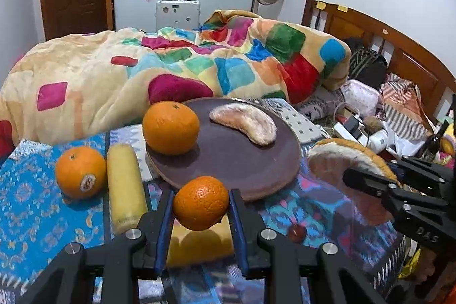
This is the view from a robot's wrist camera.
If you scatter-plot the objects' pixel coordinates on matplotlib's default y-up axes without inverting them, which of the peeled pomelo wedge or the orange at (81, 171) is plotted higher?
[a] the orange [b] the peeled pomelo wedge
a
If they were matching objects, which would take up fewer pixels in this wrist-camera shot, the orange at (81, 171) or the peeled pomelo wedge?
[a] the peeled pomelo wedge [b] the orange
a
As the camera sees it, on which side, left or right, is the orange at (81, 171) free to be touched without a sideways swipe also catching the peeled pomelo wedge?
[a] left [b] right
a
To slide the orange at (81, 171) toward the peeled pomelo wedge, which way do I push it, left or right, from the camera's view?
[a] left [b] right
b
If the picture loses rows of pixels from its top, does the orange at (81, 171) outlast the peeled pomelo wedge?
[a] no [b] yes
b
